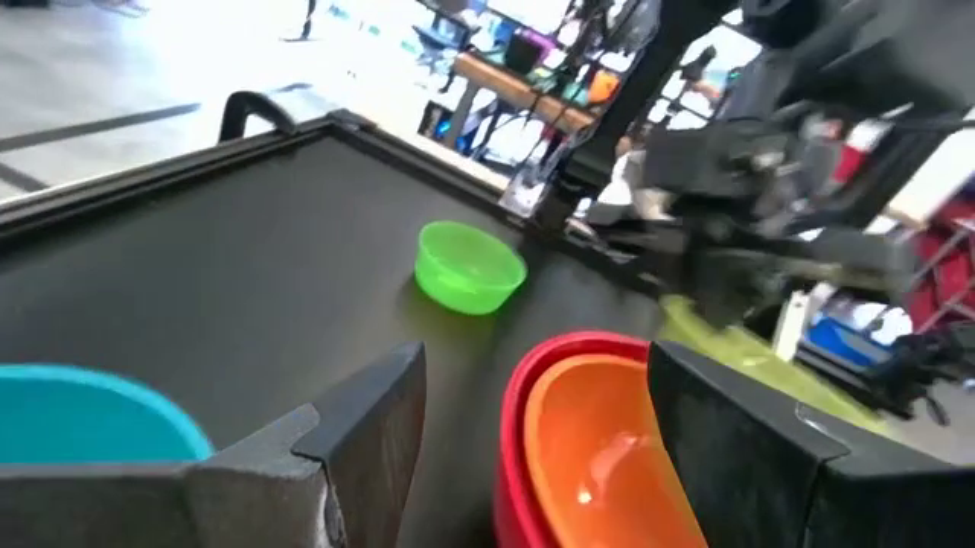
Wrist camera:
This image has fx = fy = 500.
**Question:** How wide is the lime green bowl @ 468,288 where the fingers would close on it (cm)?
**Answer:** 11.3 cm

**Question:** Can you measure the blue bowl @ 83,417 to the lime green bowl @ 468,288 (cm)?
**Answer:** 31.6 cm

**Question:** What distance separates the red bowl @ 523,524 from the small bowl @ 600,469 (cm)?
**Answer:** 15.8 cm

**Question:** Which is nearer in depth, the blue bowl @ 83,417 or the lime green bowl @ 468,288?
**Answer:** the blue bowl

